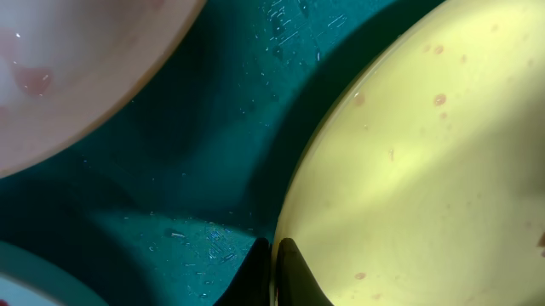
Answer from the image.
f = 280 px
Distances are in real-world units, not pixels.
The distance separating point 473,59 and point 393,94 is roughly 29 mm.
Point 473,59 sits 90 mm from the camera.
Relative to the camera, point 346,138 sits at a depth of 91 mm.
In camera coordinates, point 244,271 has a depth of 69 mm.
The depth of point 396,47 is 84 mm.
The picture puts point 51,154 at a depth of 65 mm.
